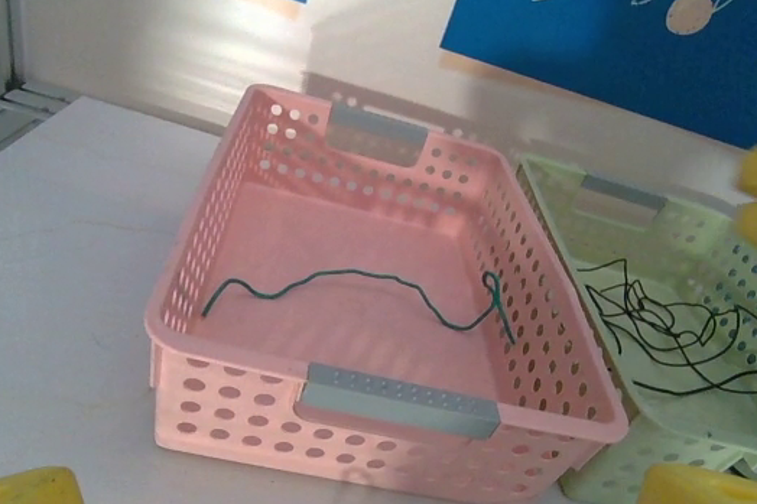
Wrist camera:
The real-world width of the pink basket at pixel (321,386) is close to twenty-one centimetres.
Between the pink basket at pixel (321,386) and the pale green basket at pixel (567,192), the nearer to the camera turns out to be the pink basket.
